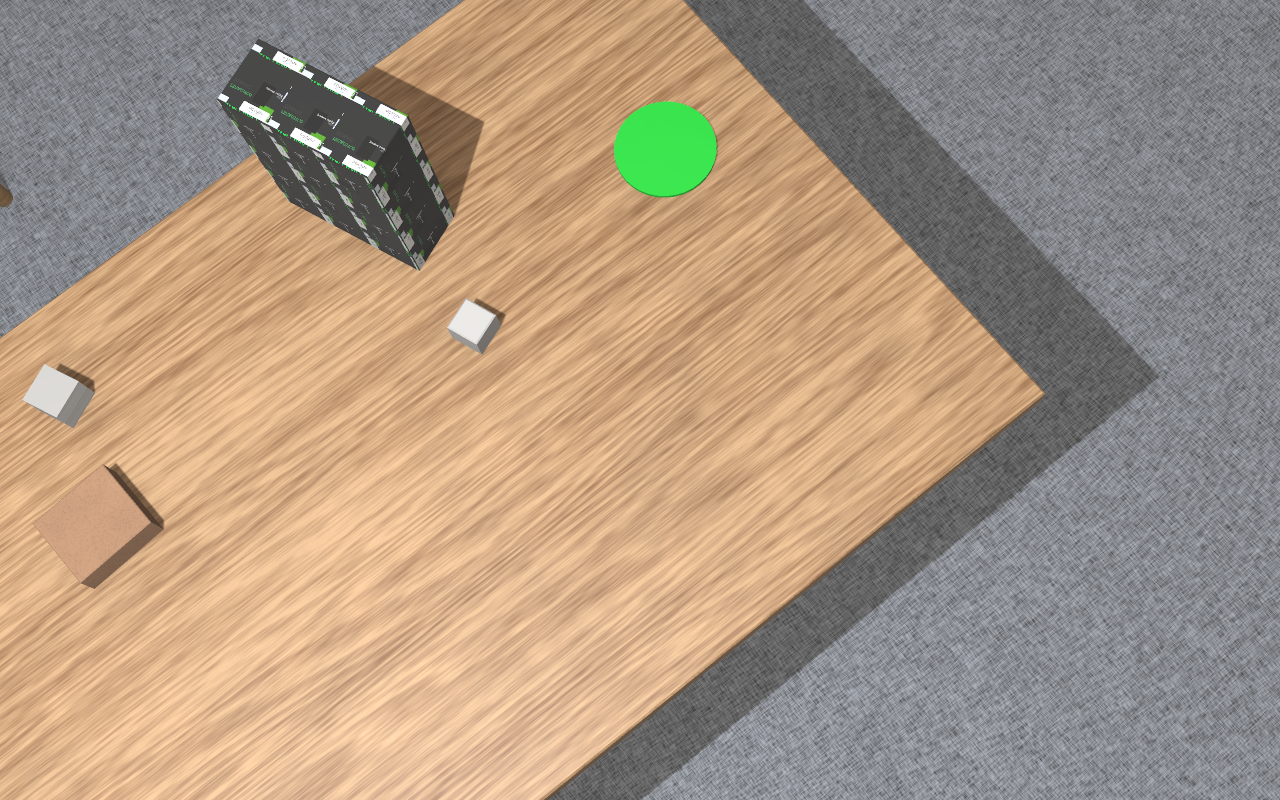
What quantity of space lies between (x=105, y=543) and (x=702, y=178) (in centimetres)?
62.8

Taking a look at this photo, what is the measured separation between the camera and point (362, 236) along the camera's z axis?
1473 millimetres

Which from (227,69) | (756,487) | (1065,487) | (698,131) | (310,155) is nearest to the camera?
(310,155)

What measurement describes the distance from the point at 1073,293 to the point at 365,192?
1.392 metres

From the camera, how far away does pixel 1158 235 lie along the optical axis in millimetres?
2412

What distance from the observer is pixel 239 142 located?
255.8 cm

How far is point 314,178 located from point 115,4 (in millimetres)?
1481

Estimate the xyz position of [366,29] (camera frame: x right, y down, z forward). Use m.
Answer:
(-0.447, -0.605, 2.599)

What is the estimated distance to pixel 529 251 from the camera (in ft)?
4.842

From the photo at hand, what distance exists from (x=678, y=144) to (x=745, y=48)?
110.9cm

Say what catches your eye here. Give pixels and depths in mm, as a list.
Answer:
- coaster [665, 149]: 1490 mm
- box [98, 526]: 1396 mm

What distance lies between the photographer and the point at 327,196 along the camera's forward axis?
1.402m

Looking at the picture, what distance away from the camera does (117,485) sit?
1.406m

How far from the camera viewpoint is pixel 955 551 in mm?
2302

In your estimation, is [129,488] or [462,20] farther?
[462,20]

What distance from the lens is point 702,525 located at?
1394mm

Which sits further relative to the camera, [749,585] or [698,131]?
[698,131]

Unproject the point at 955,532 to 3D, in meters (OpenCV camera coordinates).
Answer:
(0.458, 0.192, 2.309)
